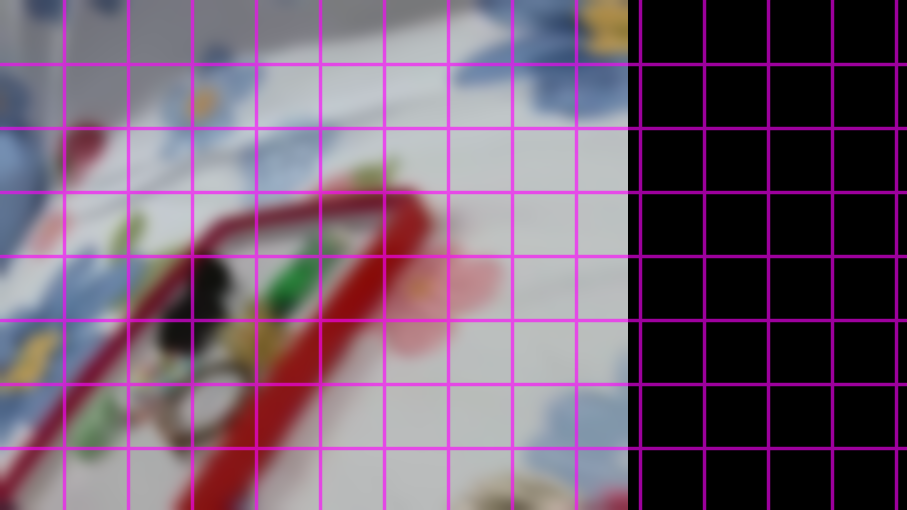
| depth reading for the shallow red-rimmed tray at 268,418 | 27 cm |
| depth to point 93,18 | 65 cm |
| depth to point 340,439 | 26 cm |
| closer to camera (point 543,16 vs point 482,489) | Point 482,489 |
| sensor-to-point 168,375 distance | 38 cm |
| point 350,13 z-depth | 55 cm |
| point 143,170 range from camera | 66 cm |
